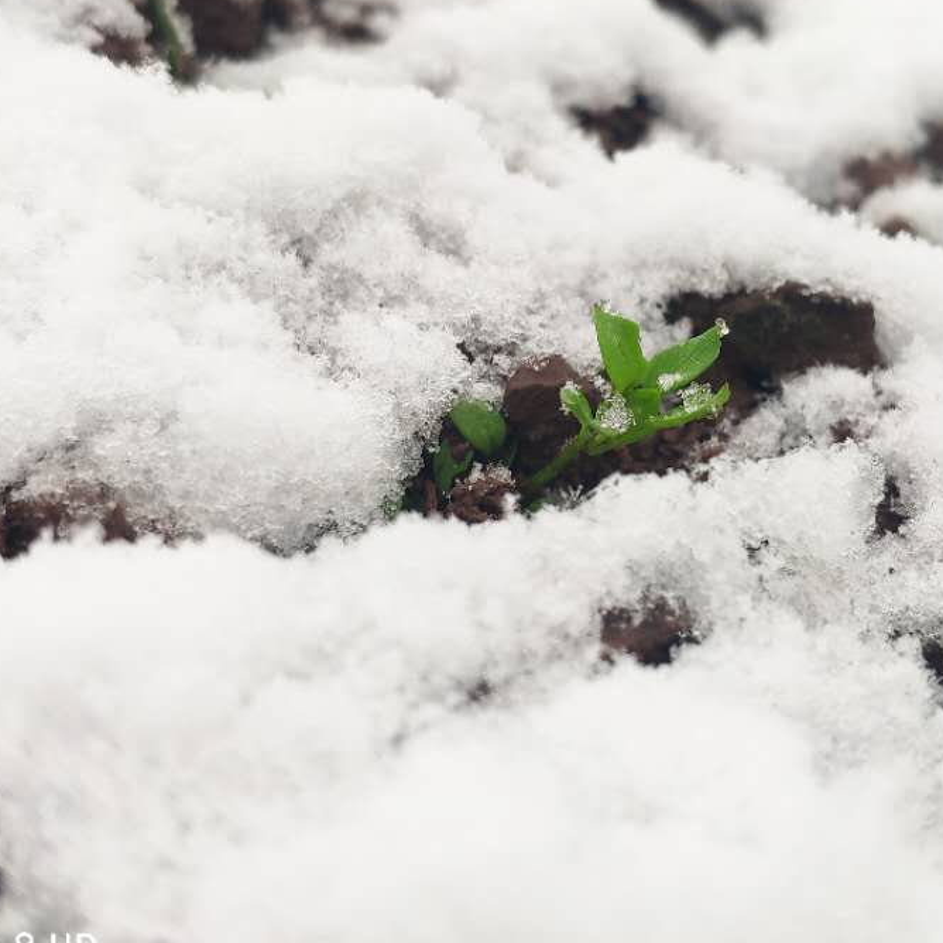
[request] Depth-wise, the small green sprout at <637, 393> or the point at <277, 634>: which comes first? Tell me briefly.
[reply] The point at <277, 634>.
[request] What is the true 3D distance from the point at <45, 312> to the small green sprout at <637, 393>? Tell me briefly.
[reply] Roughly 92 millimetres in a straight line.
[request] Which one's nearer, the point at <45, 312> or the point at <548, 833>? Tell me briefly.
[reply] The point at <548, 833>, I think.
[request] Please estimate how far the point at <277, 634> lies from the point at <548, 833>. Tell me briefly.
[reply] Straight line: 44 millimetres.
